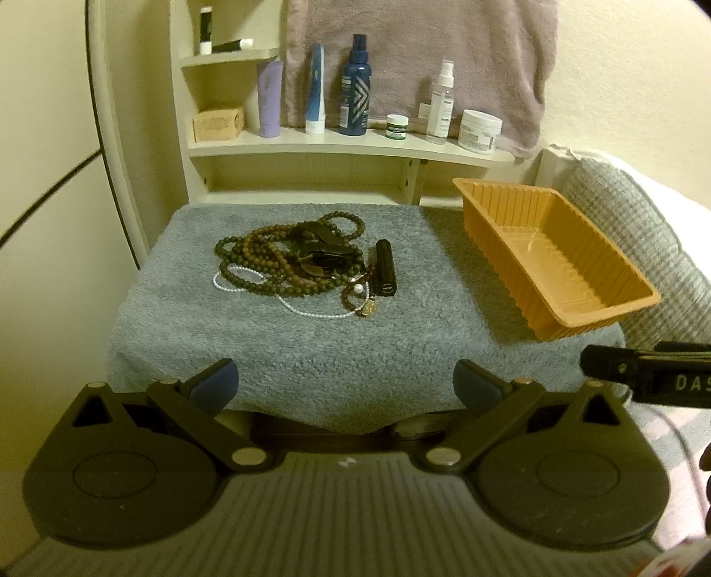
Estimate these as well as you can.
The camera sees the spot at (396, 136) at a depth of 43.0 centimeters.
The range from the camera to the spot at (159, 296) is 30.3 centimeters.
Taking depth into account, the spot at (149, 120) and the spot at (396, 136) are 39.5 centimeters apart.
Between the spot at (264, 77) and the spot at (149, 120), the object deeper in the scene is the spot at (149, 120).
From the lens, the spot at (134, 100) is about 38.7 centimeters away.
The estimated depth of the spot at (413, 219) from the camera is 44.3 centimeters.
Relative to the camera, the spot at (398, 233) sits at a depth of 41.7 centimeters.
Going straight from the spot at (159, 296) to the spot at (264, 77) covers 29.9 centimeters.
